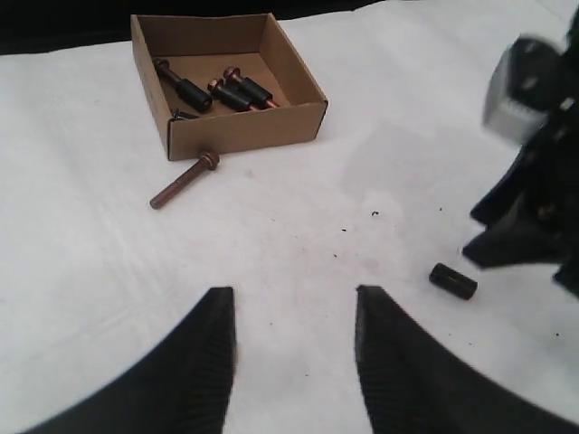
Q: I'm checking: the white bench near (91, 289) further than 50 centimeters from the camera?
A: No
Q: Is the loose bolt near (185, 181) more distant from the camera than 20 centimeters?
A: Yes
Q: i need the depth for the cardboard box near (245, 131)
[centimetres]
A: 39.6
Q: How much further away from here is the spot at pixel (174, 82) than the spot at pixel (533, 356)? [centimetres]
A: 9.1
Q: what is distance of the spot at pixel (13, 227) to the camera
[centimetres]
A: 32.3
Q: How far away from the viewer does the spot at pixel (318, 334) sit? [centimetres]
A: 32.2
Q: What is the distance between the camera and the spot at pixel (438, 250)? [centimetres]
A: 39.5
